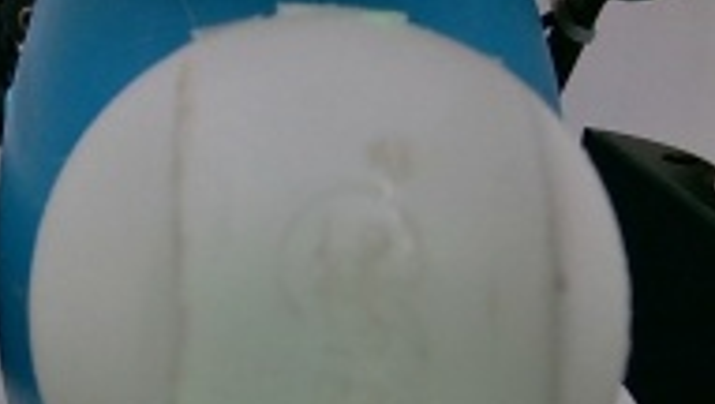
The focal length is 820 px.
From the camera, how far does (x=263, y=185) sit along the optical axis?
5.1 cm

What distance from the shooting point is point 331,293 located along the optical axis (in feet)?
0.162

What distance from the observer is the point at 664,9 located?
29.1cm

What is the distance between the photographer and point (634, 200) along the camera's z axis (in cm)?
10.1

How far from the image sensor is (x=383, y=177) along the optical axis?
5.2 centimetres

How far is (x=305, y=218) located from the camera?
1.97 inches

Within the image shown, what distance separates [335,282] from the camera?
5.0 cm

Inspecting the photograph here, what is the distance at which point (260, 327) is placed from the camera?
0.049 meters
